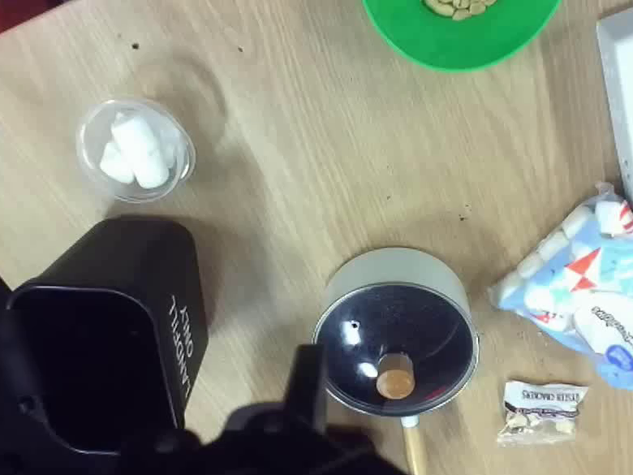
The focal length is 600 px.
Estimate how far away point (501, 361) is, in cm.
71.5
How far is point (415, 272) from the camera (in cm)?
58.5
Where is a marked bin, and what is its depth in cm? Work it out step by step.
Location: (145, 259)
Endpoints: (9, 350), (206, 322)
Apparent size = √((206 − 9)² + (350 − 322)²) = 199 px
True size ≈ 18.8 cm
Distance from the camera = focal length × true size ÷ apparent size = 600 × 18.8 ÷ 199 = 56.7 cm
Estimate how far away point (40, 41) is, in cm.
53.0
